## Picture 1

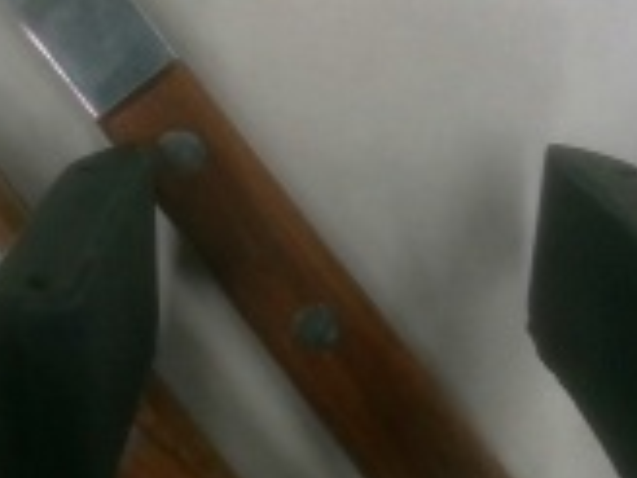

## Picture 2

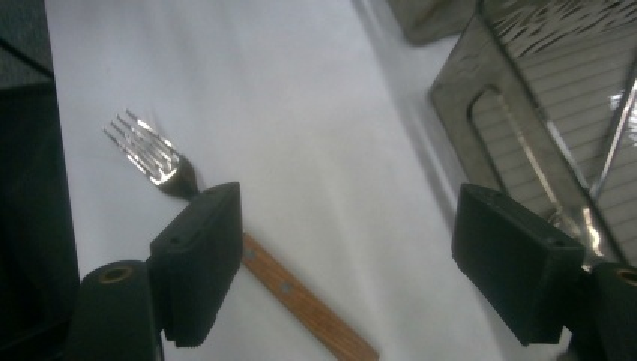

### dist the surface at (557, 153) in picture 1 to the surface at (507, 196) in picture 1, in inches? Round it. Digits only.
1

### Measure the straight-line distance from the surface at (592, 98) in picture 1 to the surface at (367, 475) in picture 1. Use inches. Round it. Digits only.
2

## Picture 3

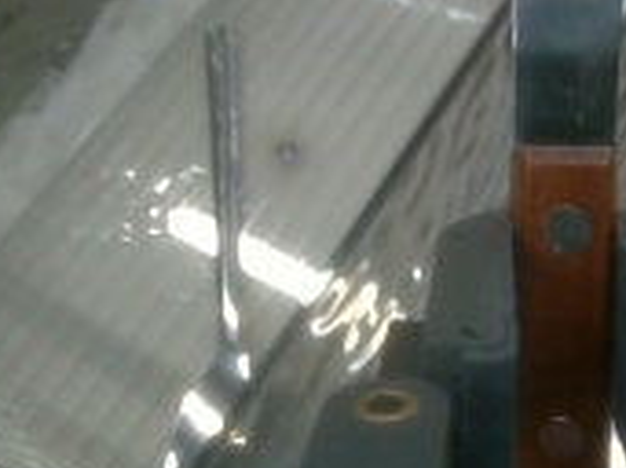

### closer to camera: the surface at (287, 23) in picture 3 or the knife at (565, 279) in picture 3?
knife at (565, 279) in picture 3

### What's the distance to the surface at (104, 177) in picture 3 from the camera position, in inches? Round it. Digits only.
12

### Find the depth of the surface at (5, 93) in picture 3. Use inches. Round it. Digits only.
11

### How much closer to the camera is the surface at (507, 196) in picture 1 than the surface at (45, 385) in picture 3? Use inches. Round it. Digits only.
6

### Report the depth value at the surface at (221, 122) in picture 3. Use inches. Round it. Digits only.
12

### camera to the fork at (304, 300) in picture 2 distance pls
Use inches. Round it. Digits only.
7

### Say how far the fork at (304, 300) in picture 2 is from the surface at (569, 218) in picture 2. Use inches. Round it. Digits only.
5

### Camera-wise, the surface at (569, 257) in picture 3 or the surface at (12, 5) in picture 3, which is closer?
surface at (569, 257) in picture 3

